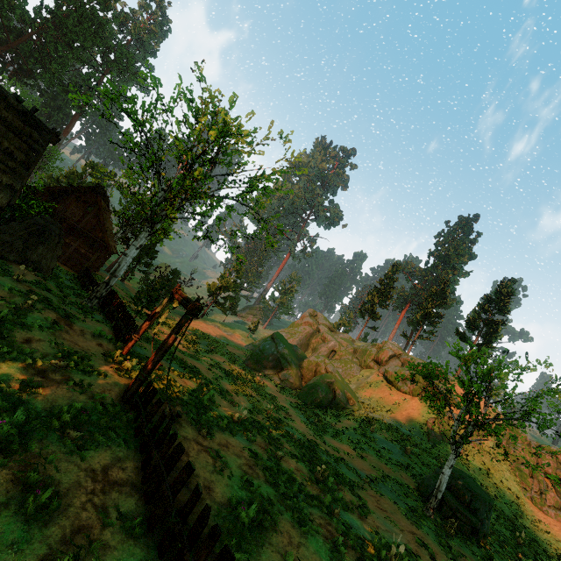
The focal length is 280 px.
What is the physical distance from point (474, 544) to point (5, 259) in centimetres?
2906

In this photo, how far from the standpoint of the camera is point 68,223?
86.5 feet

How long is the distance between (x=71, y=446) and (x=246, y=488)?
5.00 metres

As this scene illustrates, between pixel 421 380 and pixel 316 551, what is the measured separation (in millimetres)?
28764

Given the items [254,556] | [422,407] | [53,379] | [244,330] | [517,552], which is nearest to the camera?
[254,556]

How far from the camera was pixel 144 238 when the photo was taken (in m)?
17.4

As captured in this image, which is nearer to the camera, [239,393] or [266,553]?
[266,553]

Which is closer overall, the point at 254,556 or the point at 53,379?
the point at 254,556

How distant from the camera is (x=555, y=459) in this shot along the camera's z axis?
2642 centimetres

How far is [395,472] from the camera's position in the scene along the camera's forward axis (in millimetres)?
18312

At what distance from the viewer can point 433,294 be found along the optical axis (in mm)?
48875

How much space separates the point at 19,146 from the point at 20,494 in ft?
56.9

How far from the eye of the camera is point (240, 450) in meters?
10.6

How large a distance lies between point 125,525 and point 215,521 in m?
2.21

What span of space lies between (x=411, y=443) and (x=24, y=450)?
27.8 metres

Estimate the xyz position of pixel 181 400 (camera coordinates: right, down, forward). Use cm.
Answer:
(-400, 486, 1138)

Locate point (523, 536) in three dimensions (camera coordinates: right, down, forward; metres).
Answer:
(15.18, 16.00, 17.50)

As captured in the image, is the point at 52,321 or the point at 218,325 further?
the point at 218,325

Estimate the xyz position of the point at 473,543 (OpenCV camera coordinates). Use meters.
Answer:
(10.29, 13.97, 14.93)

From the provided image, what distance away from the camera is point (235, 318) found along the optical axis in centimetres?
7231

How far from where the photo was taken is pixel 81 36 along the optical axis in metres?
53.7

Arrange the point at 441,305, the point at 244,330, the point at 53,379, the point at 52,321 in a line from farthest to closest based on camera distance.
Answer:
1. the point at 244,330
2. the point at 441,305
3. the point at 52,321
4. the point at 53,379

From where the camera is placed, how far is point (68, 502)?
5320 mm
